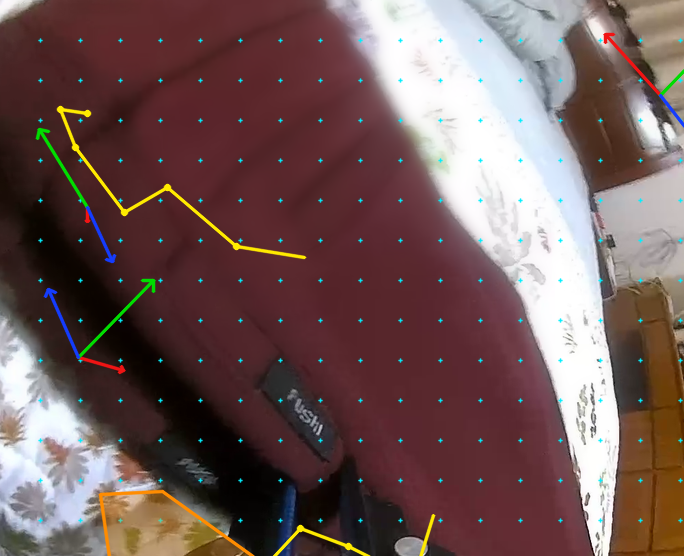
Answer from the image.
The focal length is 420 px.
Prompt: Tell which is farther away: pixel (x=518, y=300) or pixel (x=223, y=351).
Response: Pixel (x=518, y=300).

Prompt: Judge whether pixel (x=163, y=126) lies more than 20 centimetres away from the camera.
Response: No.

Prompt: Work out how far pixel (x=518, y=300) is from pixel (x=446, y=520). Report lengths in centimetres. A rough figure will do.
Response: 18 centimetres.

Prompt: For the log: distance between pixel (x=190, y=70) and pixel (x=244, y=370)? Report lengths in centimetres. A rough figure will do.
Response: 9 centimetres.

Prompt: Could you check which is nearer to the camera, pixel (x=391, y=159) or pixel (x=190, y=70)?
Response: Pixel (x=190, y=70).

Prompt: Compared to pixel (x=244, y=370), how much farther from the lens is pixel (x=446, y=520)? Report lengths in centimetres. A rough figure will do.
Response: 8 centimetres.

